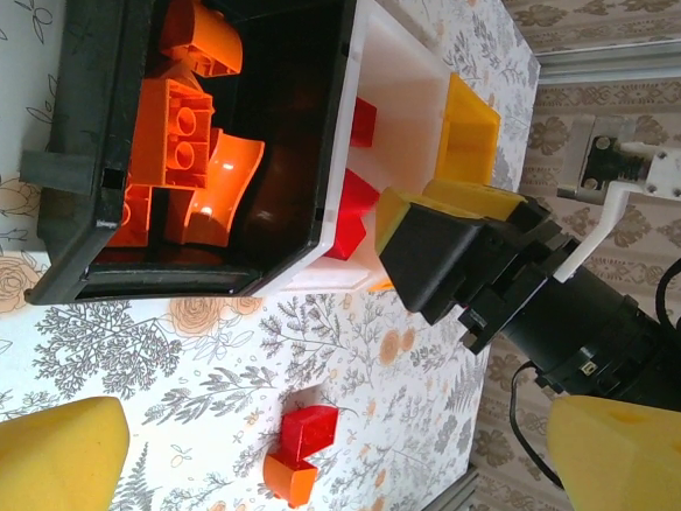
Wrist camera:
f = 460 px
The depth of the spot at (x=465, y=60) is 52.8 centimetres.
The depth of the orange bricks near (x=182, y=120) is 21.7 centimetres.
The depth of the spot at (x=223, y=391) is 31.6 centimetres.
